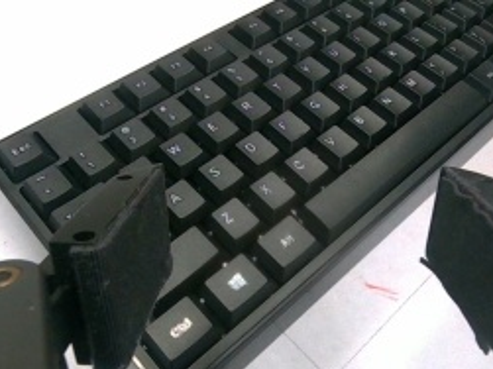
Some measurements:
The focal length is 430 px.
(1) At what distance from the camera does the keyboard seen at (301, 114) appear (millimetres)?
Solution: Looks like 187 millimetres.
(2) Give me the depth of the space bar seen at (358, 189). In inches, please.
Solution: Approximately 6.6 inches.
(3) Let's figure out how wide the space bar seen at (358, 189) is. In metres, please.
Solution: Around 0.017 metres across.
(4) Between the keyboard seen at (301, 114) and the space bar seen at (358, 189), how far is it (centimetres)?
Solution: Roughly 4.5 centimetres.
